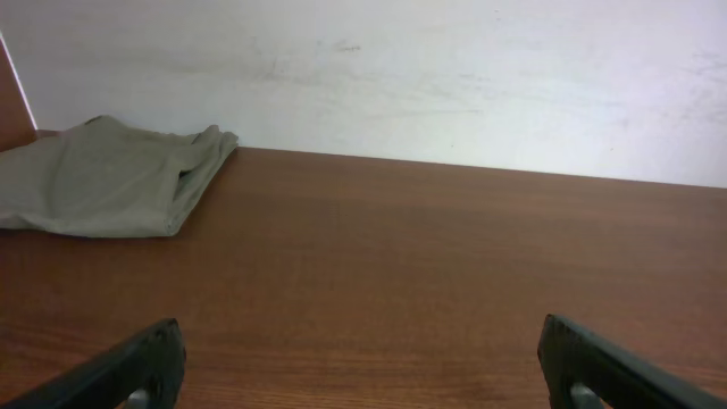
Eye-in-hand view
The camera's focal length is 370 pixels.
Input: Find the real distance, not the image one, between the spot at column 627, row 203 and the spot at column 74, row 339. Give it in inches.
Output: I'd say 27.2 in.
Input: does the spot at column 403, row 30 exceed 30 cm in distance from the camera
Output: Yes
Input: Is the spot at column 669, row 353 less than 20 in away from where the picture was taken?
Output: Yes
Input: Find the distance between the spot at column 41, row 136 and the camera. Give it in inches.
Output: Close to 24.2 in.
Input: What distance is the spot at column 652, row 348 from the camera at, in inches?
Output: 12.6 in or so.
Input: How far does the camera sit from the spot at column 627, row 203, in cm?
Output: 55.8 cm.
